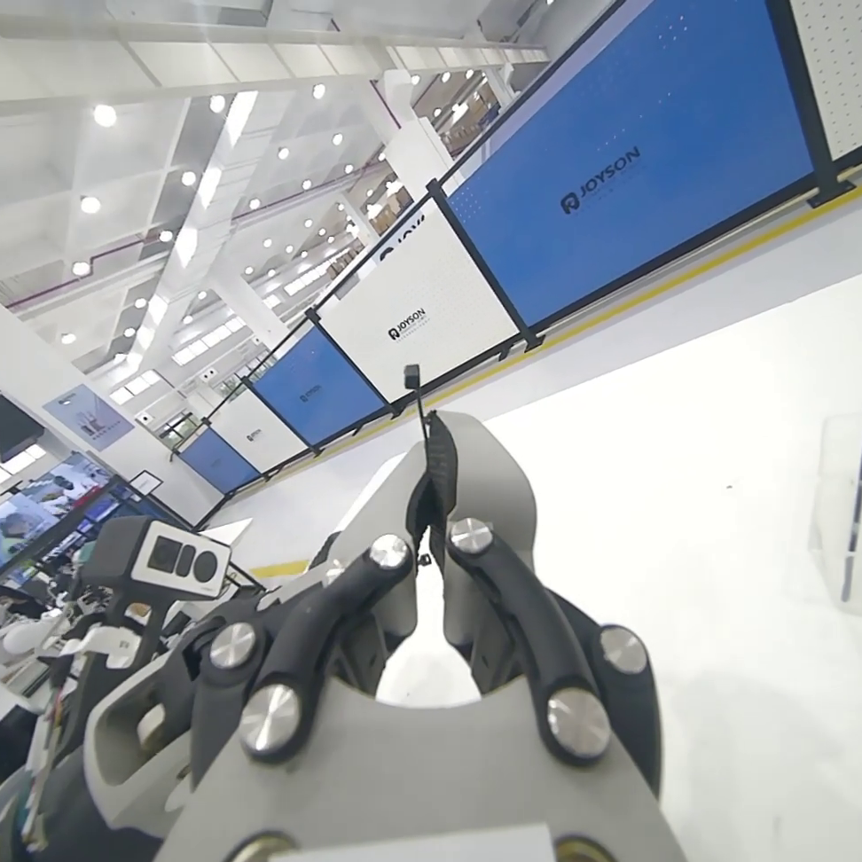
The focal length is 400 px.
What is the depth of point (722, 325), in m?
1.429
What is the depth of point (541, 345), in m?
2.358
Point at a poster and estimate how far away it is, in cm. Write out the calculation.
Pixel: (82, 411)
Edge pixels: (75, 433), (103, 399)
Apparent span = √((103 − 75)² + (433 − 399)²) = 44 px
Real span ≈ 48.6 cm
Distance from the camera = focal length × real span / apparent span = 400 × 48.6 / 44 = 441.8 cm
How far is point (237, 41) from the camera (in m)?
4.775
